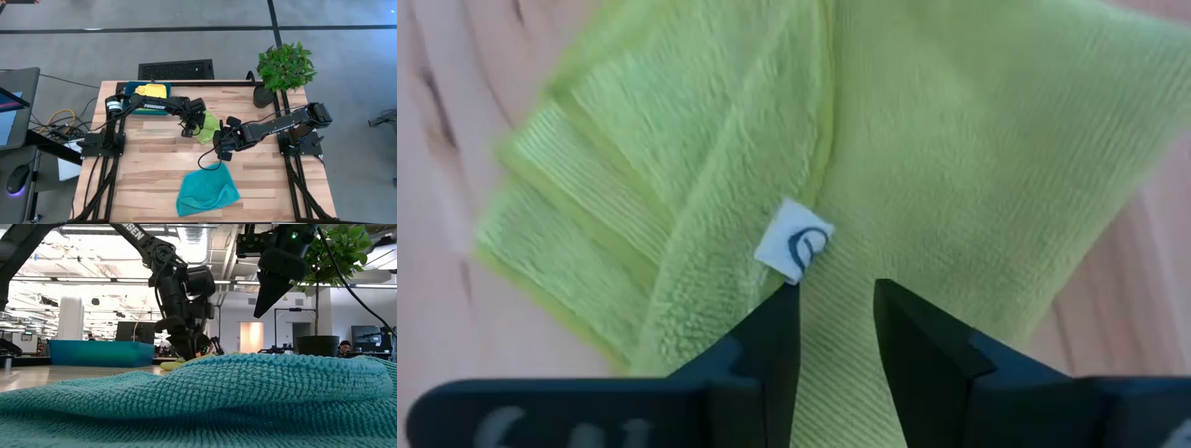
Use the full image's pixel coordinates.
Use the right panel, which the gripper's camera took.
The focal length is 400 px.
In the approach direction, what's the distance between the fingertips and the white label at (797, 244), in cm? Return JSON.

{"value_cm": 1.5}

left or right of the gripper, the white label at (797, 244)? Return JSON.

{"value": "left"}

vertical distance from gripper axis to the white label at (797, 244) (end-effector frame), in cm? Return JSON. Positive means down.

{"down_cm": -1.0}

